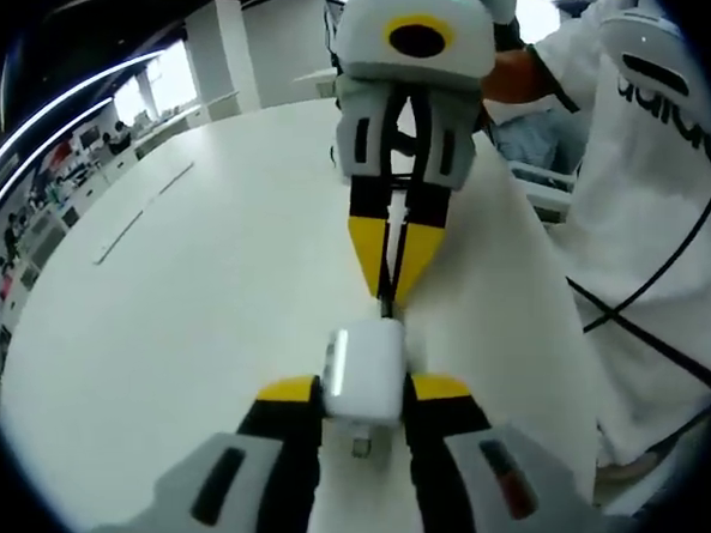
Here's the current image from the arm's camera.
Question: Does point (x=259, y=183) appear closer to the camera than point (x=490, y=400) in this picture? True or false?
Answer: False.

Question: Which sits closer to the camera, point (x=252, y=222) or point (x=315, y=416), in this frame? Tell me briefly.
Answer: I'd say point (x=315, y=416).

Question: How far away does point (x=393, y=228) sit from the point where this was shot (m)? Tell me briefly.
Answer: It's roughly 0.212 m from the lens.

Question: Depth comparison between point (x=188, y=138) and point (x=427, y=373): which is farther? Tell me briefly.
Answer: It's point (x=188, y=138).

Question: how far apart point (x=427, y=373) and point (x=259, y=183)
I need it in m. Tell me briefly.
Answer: My estimate is 0.291 m.

